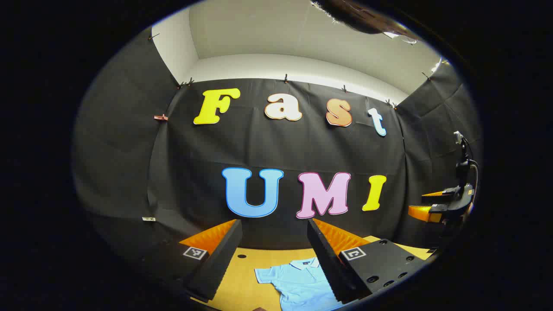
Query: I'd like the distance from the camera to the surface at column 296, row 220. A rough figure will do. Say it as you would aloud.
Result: Seven hundred forty-four millimetres.
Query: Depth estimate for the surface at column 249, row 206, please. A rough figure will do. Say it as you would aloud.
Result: Seven hundred eleven millimetres.
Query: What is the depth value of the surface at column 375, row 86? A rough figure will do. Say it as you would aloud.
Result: One thousand four hundred seventy-four millimetres.
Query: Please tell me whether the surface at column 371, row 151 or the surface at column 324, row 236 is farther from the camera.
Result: The surface at column 371, row 151.
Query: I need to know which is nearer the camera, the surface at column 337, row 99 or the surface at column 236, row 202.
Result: The surface at column 236, row 202.
